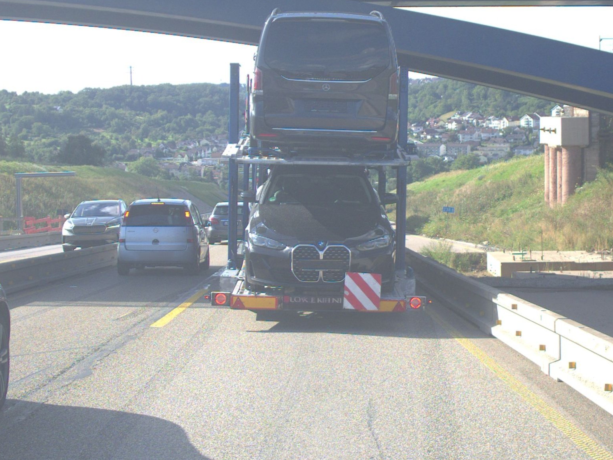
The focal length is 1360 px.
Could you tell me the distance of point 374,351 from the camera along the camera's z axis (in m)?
13.9

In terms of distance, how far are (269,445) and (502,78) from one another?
1022 inches

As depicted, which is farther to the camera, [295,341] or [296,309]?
[296,309]

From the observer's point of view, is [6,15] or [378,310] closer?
[378,310]

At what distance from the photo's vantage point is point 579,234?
4219 cm

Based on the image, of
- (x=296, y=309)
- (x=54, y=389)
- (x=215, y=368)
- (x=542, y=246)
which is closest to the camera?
(x=54, y=389)

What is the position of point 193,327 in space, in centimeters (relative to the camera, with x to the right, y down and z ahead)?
(-137, 117, 1644)

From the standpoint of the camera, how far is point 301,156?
16808mm

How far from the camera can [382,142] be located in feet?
52.9

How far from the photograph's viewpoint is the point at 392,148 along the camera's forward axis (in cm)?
1707

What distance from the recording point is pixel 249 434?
29.5 feet

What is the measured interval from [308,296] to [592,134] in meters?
44.8

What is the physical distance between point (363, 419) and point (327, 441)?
103 centimetres

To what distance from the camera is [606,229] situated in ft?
135

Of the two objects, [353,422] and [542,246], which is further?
[542,246]

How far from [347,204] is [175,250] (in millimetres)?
11137

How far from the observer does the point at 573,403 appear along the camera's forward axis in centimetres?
1038

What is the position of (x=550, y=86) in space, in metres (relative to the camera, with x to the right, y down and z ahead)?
(6.02, -3.50, 33.54)

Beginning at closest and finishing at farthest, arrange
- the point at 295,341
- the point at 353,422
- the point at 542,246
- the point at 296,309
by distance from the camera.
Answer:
1. the point at 353,422
2. the point at 295,341
3. the point at 296,309
4. the point at 542,246

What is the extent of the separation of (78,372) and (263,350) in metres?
2.53

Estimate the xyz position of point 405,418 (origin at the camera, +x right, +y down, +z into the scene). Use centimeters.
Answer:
(70, 133, 969)

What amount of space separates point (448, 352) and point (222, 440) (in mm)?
5484

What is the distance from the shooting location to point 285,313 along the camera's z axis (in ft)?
51.9
